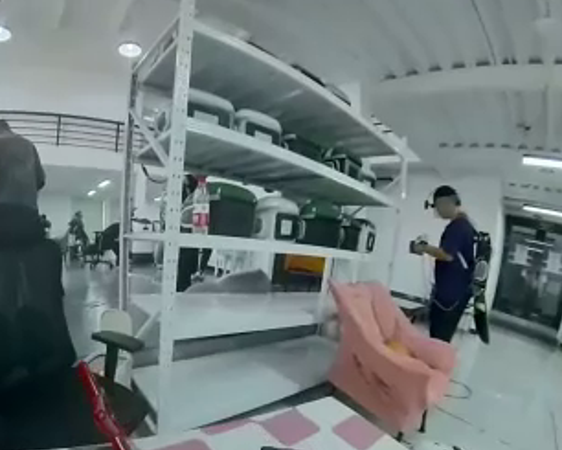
- the point at (39, 265) depth from viewpoint: 0.80 metres
- measured depth of the point at (370, 342): 1.34 metres
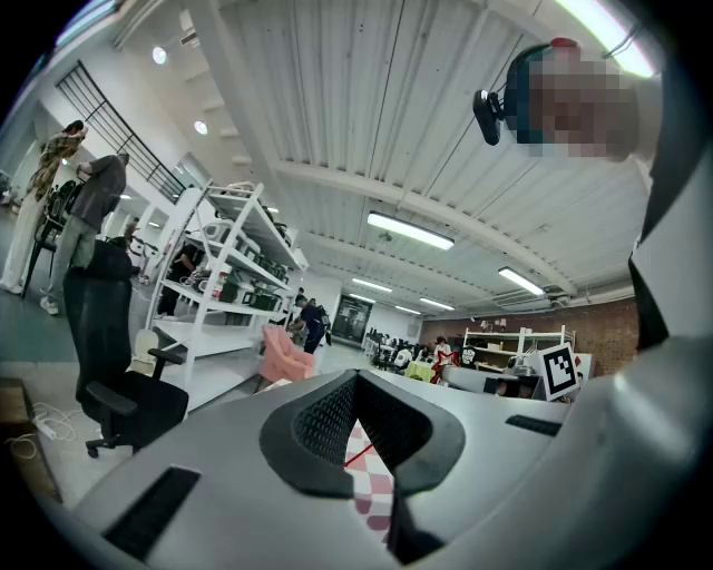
- the point at (440, 242) depth from viewpoint: 2.07 metres
- measured depth of the point at (233, 382): 1.47 metres
